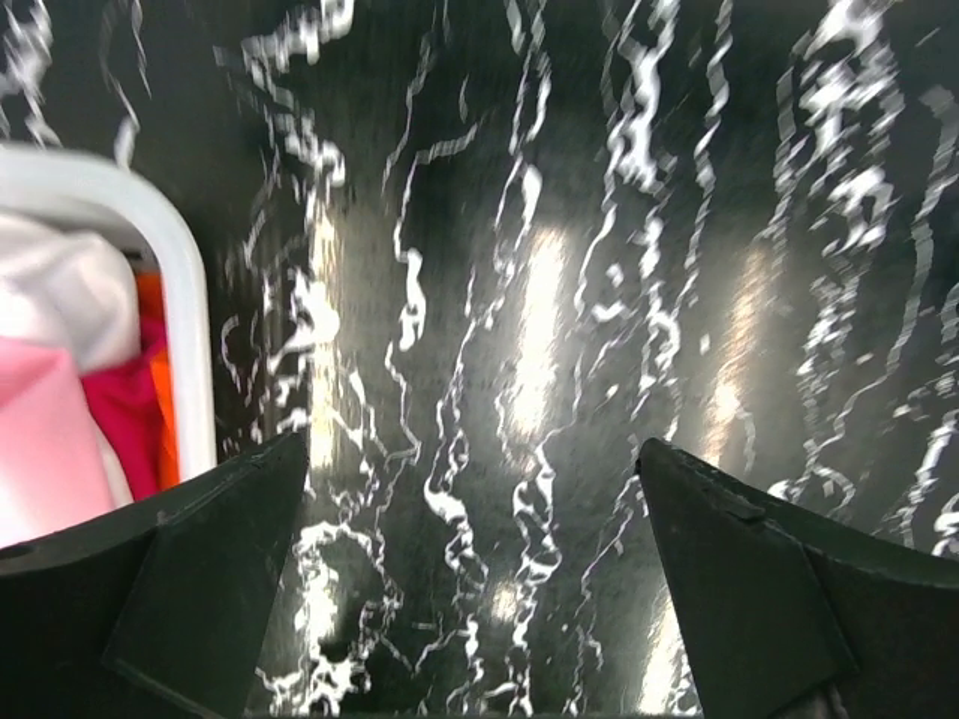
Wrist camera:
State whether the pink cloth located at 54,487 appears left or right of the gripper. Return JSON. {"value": "left"}
